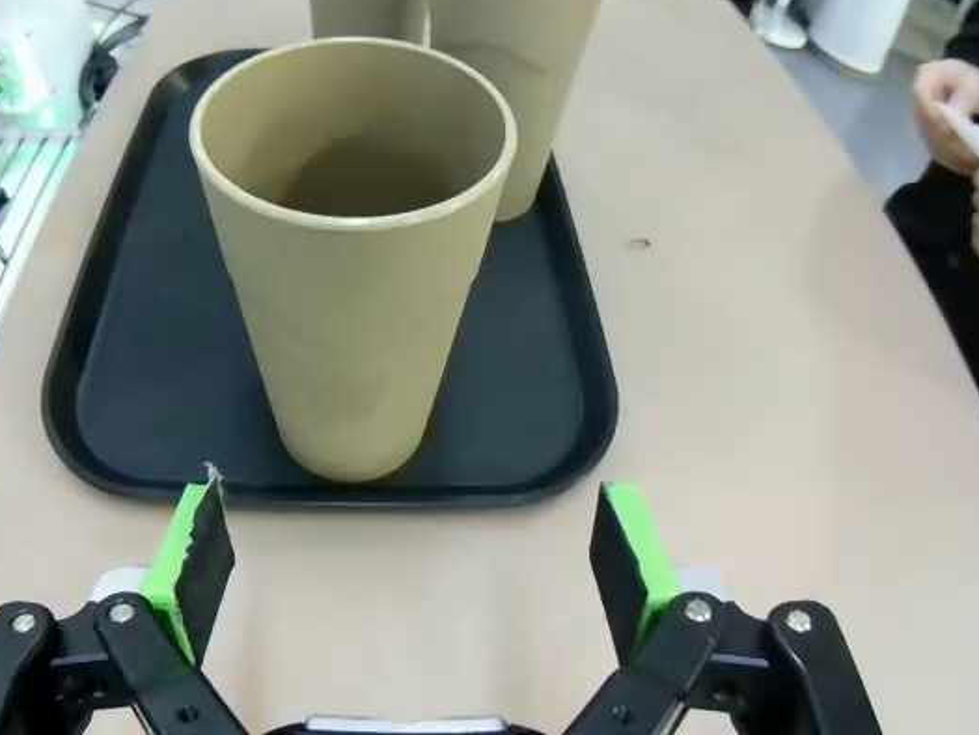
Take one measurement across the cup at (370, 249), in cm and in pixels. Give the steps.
True span ≈ 7.3 cm
Edges: (237, 290), (493, 213)
Span in the image = sqrt((493 - 237)^2 + (290 - 213)^2) = 267 px
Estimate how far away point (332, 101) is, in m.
0.212
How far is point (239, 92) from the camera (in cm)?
18.8
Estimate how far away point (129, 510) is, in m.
0.262
